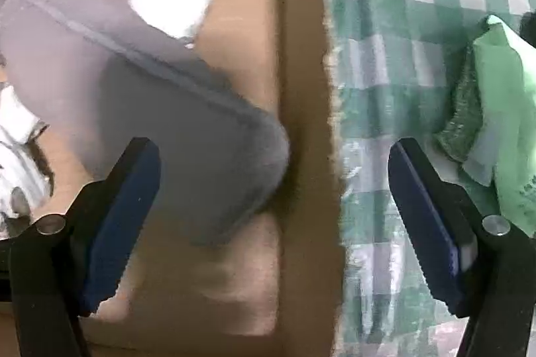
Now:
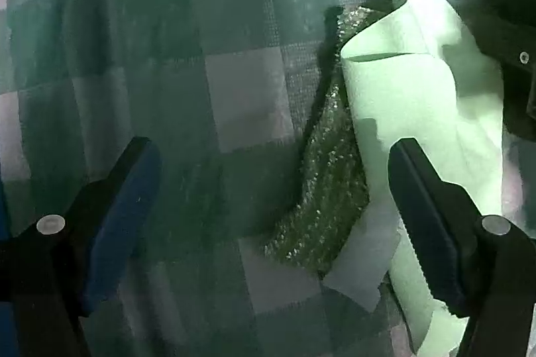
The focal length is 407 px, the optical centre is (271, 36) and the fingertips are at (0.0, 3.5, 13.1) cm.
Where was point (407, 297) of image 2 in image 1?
[502, 186]
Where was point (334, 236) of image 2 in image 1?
[468, 138]
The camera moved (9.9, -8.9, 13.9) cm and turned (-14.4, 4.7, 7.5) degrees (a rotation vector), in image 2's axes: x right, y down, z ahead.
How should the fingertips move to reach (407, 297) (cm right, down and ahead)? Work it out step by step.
Same point in image 1: (502, 186)
Lens distortion: too large to triangulate
Depth by eye ≈ 14.0 cm
Right of the camera ≈ 5.8 cm
Down from the camera ≈ 11.1 cm
From the fingertips = (right, down, depth) - fingertips = (5.8, 11.1, 14.0) - (0.0, 3.5, 13.1) = (5.8, 7.6, 0.9) cm
If I closed now, would that point be between the fingertips? no
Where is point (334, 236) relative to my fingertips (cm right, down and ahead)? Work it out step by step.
Same point in image 1: (468, 138)
Lens distortion: significant, but it mostly cancels in the depth
Corrected for the turn = (468, 138) rotated by (14.4, -4.7, -7.5) degrees = (429, 9)
Shift in y = 9 - 236 = -227 px
Pixels from centre = 9 - 36 = -27 px
Depth = (focal length · move down - pixels from centre · move ahead) / shift = (407 · (-8.9) - (-27) · 13.9) / (-227) = (-3622.3 - (-375.3)) / (-227) = -3247 / (-227) = 14.3 cm
Right of the camera ≈ 2.4 cm
Down from the camera ≈ 7.8 cm
From the fingertips = (right, down, depth) - fingertips = (2.4, 7.8, 14.3) - (0.0, 3.5, 13.1) = (2.4, 4.3, 1.2) cm
If I closed now, would that point be between the fingertips? no
